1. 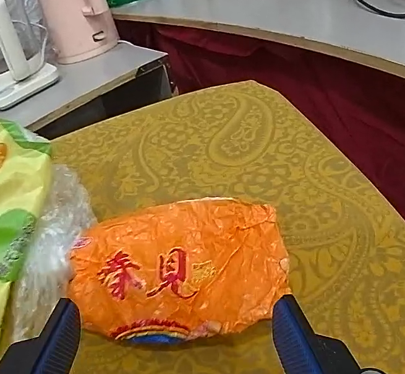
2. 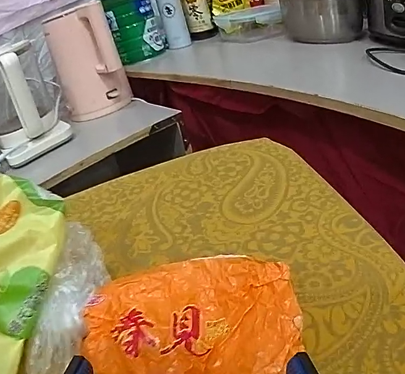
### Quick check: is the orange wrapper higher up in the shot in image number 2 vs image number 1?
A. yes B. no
B. no

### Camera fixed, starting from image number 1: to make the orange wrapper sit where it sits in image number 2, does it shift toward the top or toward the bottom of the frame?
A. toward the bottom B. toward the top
A. toward the bottom

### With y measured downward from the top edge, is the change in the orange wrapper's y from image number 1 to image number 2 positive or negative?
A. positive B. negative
A. positive

